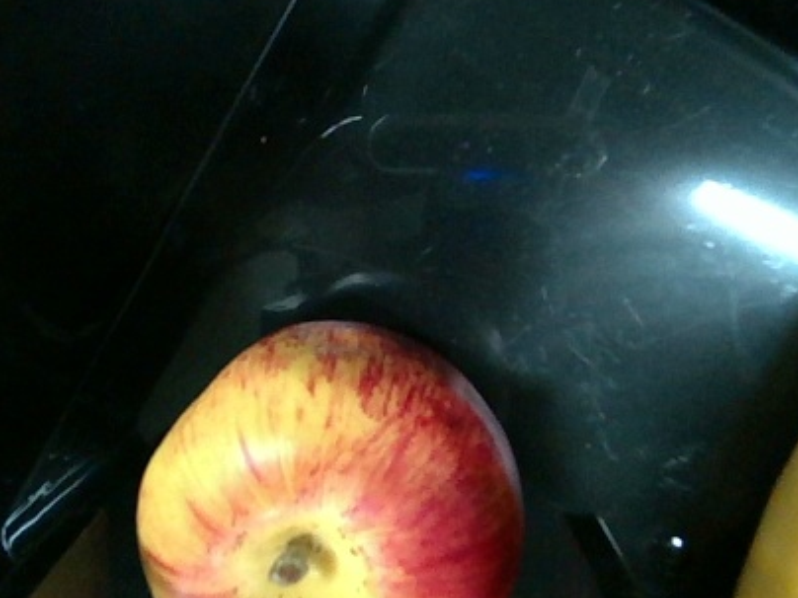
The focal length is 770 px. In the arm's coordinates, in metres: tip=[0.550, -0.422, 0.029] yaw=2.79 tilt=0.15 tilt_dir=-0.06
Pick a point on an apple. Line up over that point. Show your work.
Apple: pixel (332, 514)
Where the gripper would land: (333, 556)
Gap right in the picture ~ 0.007 m
Gap up in the picture ~ 0.026 m
Picture right, in the arm's axes = (cos(yaw), sin(yaw)) = (cos(2.79), sin(2.79)) = (-0.939, 0.344)
Picture up, in the arm's axes = (-sin(yaw), cos(yaw)) = (-0.344, -0.939)
Move = gap right * picture right + gap up * picture up = 0.007 * (-0.939, 0.344) + 0.026 * (-0.344, -0.939) = (-0.016, -0.022) m
New position = tip + move = (0.550, -0.422) + (-0.016, -0.022) = (0.534, -0.444) m
Length of the move = sqrt((-0.016)**2 + (-0.022)**2) = 0.027 m
Lined up before the move (within 0.02 m)? 0.027 >= 0.02, so no
